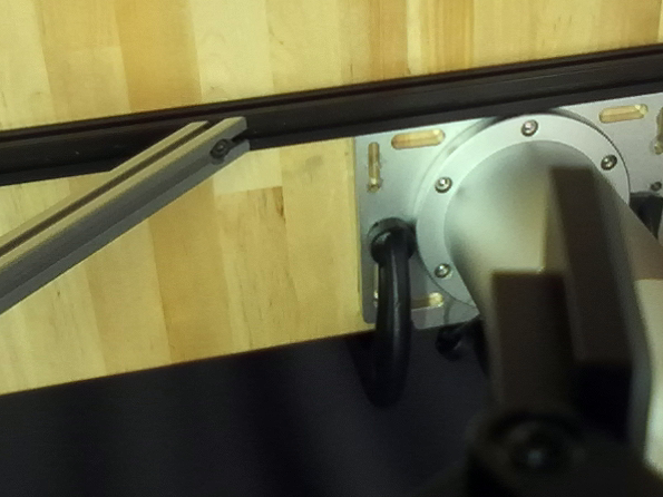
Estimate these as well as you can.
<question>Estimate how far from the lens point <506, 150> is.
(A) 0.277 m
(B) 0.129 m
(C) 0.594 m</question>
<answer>C</answer>
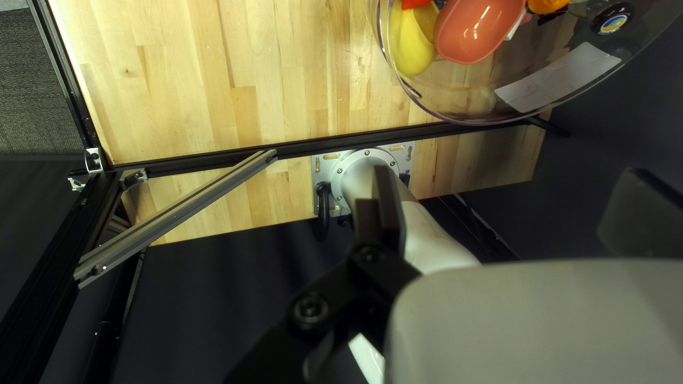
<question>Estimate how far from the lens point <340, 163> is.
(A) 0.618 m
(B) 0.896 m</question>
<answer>A</answer>
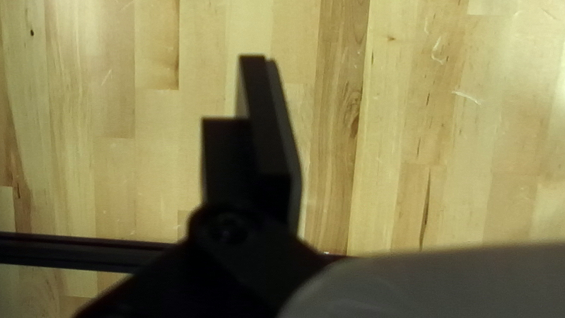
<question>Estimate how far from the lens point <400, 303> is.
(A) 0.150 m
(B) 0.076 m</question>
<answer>B</answer>
